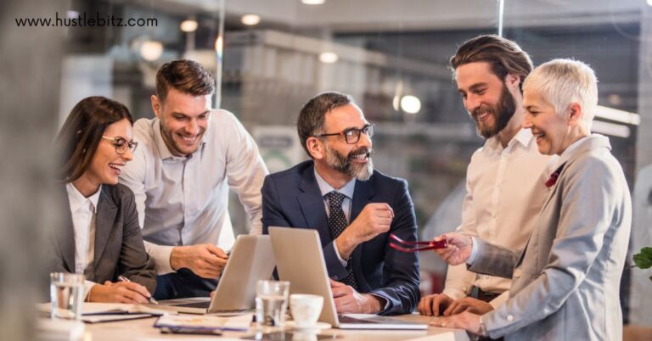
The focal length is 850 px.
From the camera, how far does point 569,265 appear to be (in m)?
2.32

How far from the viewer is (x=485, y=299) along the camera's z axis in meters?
3.05

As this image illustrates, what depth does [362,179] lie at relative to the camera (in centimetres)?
314

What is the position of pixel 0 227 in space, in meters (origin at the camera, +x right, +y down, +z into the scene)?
(-0.30, 0.05, 0.78)

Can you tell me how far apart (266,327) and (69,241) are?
3.36ft

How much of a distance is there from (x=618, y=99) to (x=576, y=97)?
187 centimetres

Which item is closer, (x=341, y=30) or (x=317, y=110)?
(x=317, y=110)

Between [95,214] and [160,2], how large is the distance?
15.4ft

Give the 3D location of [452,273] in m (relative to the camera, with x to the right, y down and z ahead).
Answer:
(0.48, 0.39, 3.23)

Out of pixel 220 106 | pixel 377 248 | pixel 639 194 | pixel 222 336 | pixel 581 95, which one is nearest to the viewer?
pixel 222 336

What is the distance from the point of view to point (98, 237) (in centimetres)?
299

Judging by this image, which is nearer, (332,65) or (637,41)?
(637,41)

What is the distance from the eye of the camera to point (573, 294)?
2396 millimetres

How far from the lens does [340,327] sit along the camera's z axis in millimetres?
2377

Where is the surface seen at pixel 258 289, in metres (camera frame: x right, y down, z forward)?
(-0.17, 0.31, 2.17)

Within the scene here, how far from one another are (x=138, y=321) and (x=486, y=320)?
984 mm

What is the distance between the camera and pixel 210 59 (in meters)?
7.04

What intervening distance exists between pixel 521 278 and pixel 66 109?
5.35 m

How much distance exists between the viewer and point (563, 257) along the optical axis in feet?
7.64

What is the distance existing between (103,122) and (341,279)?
106cm

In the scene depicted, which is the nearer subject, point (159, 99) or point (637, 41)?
point (159, 99)

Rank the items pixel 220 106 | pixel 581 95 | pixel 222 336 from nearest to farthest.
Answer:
pixel 222 336
pixel 581 95
pixel 220 106

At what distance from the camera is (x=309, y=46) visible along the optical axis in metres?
7.54
